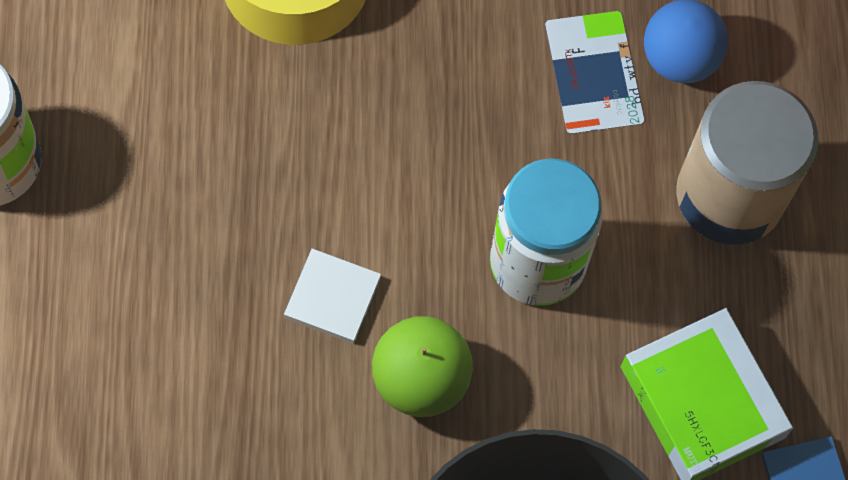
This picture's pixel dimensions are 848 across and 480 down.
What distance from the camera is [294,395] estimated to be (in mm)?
1302

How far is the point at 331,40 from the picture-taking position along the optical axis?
1.388 metres

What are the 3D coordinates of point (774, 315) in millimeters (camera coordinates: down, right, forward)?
(50, 232, 1331)

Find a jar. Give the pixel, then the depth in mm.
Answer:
(546,231), 1226 mm

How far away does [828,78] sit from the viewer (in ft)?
4.561

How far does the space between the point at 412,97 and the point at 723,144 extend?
0.766 feet

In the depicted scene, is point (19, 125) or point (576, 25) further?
point (576, 25)

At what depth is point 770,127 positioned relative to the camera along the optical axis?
4.122 ft

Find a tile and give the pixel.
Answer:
(332,296)

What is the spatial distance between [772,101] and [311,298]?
32.3 centimetres

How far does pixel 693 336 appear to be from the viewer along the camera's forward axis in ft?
4.243

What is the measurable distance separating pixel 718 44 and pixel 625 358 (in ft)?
0.734

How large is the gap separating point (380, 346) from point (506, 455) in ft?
0.349

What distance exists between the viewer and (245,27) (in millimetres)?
1388

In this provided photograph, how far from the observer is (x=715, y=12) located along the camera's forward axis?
1354 millimetres

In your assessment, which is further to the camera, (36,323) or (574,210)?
(36,323)

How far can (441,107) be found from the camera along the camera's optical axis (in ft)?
4.506

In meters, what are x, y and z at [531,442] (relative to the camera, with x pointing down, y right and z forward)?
(0.123, 0.065, 1.218)

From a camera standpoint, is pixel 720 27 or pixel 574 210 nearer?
pixel 574 210
